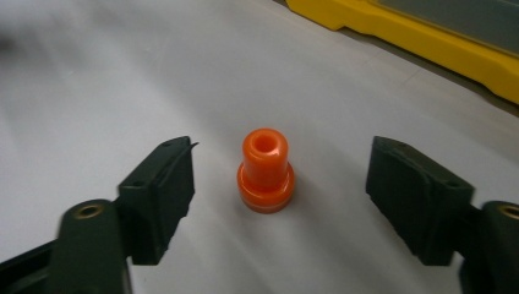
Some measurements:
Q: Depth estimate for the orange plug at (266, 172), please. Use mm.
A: 104 mm
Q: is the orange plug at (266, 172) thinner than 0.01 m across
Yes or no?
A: no
